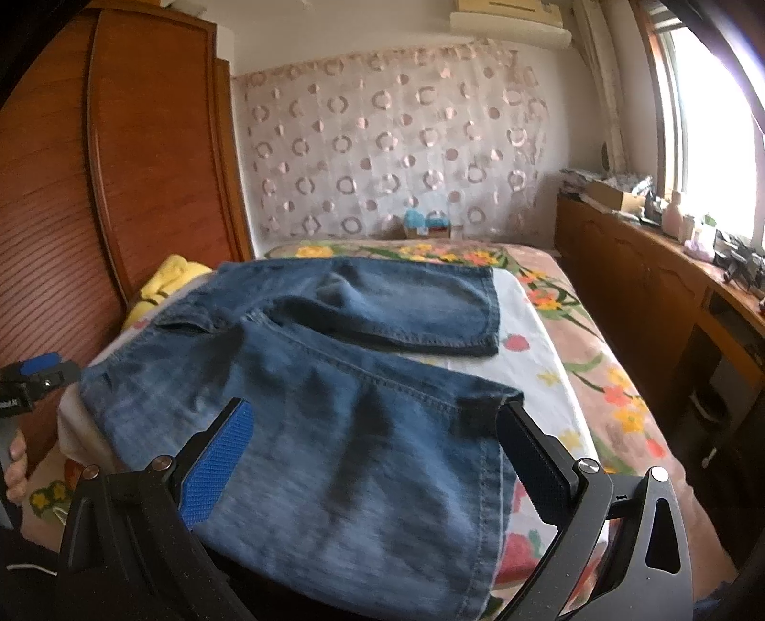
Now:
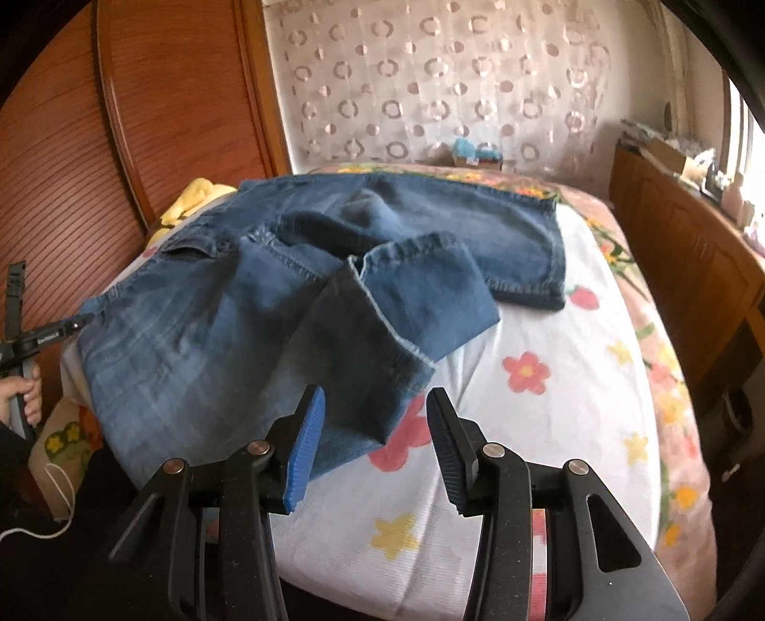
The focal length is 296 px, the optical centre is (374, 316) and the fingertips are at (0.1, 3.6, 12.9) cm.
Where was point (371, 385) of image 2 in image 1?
[359, 428]
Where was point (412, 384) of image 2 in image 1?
[393, 424]
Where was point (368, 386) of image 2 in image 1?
[357, 429]
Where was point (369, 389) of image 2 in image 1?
[358, 431]
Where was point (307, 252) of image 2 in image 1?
[297, 330]
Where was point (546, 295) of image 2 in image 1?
[483, 346]
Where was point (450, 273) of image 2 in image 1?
[409, 338]
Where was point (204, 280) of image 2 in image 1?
[208, 352]
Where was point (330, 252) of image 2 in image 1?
[315, 329]
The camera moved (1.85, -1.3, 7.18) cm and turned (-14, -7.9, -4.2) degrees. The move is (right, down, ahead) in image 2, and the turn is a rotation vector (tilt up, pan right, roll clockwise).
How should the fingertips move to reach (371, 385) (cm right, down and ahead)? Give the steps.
Match in image 1: (359, 428)
Lens distortion: too large to triangulate
Depth ≈ 15.3 cm
Right of the camera = (x - centre x) · depth / focal length = (371 - 374) · 15.3 / 296 = -0.2 cm
Down from the camera = (y - centre y) · depth / focal length = (385 - 316) · 15.3 / 296 = 3.6 cm
From the fingertips = (right, down, depth) - fingertips = (-0.2, 3.6, 15.3) - (0.1, 3.6, 12.9) = (-0.3, 0.0, 2.4) cm
Between the fingers? no
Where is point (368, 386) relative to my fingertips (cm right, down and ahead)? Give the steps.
Match in image 1: (357, 429)
Lens distortion: too large to triangulate
Depth ≈ 15.4 cm
Right of the camera = (x - centre x) · depth / focal length = (368 - 374) · 15.4 / 296 = -0.3 cm
Down from the camera = (y - centre y) · depth / focal length = (386 - 316) · 15.4 / 296 = 3.6 cm
From the fingertips = (right, down, depth) - fingertips = (-0.3, 3.6, 15.4) - (0.1, 3.6, 12.9) = (-0.4, 0.0, 2.5) cm
Between the fingers? no
